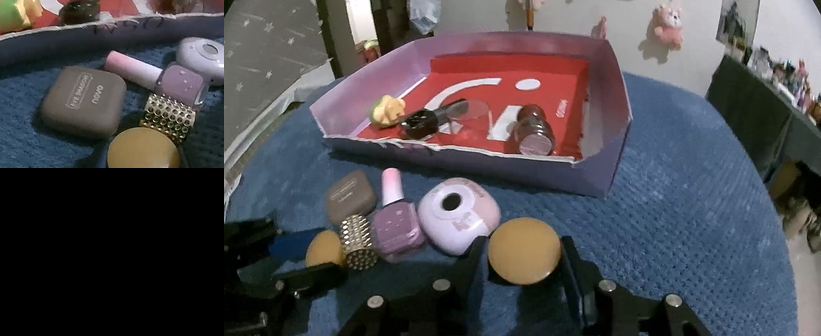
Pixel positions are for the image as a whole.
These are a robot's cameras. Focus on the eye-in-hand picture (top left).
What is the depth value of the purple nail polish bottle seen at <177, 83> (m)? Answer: About 0.156 meters from the camera.
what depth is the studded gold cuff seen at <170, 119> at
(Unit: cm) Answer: I'd say 13.0 centimeters.
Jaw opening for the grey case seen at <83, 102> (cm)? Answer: It's about 4.7 centimeters across.
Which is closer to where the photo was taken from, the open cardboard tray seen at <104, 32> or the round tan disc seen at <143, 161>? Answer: The round tan disc, I think.
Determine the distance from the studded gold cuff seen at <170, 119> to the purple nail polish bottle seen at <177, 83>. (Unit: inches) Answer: Best guess: 1.4 inches.
